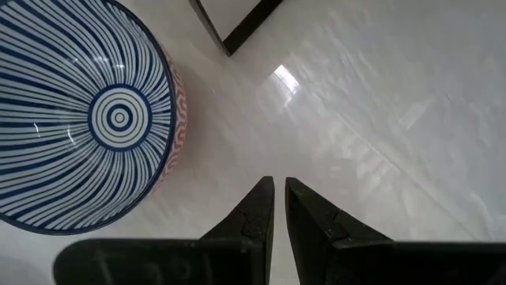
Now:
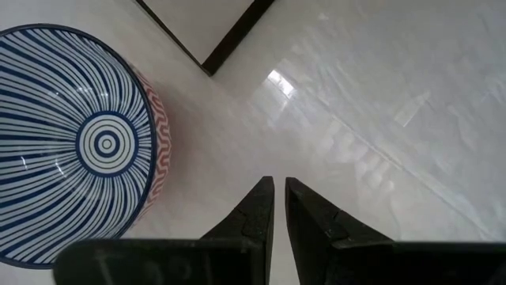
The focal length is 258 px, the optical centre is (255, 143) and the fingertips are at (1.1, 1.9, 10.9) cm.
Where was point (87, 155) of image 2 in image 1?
[99, 127]
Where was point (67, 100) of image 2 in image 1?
[81, 70]
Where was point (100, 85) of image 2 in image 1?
[116, 56]
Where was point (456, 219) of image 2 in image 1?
[449, 221]
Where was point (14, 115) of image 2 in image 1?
[28, 81]
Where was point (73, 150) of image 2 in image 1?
[85, 122]
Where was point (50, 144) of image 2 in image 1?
[63, 114]
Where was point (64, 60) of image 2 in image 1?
[81, 26]
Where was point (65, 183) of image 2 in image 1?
[76, 154]
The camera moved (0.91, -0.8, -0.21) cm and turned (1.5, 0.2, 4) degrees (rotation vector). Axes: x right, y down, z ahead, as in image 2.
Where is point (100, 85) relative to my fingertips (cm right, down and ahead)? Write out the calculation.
Match in image 1: (116, 56)
Lens distortion: small
Without the rotation = (116, 56) rotated by (-1.5, -0.2, -4) degrees = (110, 73)
Shift in y = 73 - 85 = -12 px
Pixels from centre = 73 - 143 = -70 px
Depth = (focal length * move down - pixels from centre * move ahead) / shift = (258 * (-0.8) - (-70) * (-0.21)) / (-12) = (-206.4 - 14.7) / (-12) = -221.1 / (-12) = 18.4 cm
Right of the camera ~ -11.3 cm
Down from the camera ~ -4.2 cm
Offset = (right, down, depth) - fingertips = (-11.3, -4.2, 18.4) - (1.1, 1.9, 10.9) = (-12.4, -6.1, 7.5) cm
If I closed now, would that point be between the fingertips? no
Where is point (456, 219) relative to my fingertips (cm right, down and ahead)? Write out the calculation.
Match in image 1: (449, 221)
Lens distortion: small
Without the rotation = (449, 221) rotated by (-1.5, -0.2, -4) degrees = (454, 214)
Shift in y = 214 - 219 = -5 px, too small to triangulate
Depth ~ 17.2 cm
Right of the camera ~ 13.6 cm
Down from the camera ~ 5.1 cm
Offset = (right, down, depth) - fingertips = (13.6, 5.1, 17.2) - (1.1, 1.9, 10.9) = (12.5, 3.2, 6.3) cm
If I closed now, would that point be between the fingertips? no
